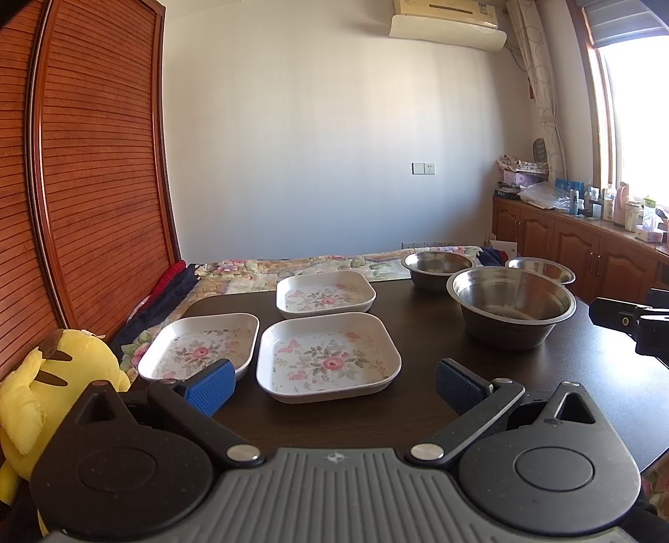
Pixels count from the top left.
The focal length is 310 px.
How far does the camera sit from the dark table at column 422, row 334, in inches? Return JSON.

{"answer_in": 15.0}

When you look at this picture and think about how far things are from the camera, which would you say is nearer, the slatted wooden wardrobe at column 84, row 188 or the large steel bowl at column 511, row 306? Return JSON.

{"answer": "large steel bowl"}

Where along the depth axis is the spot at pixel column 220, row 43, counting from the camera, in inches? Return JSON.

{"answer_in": 62.8}

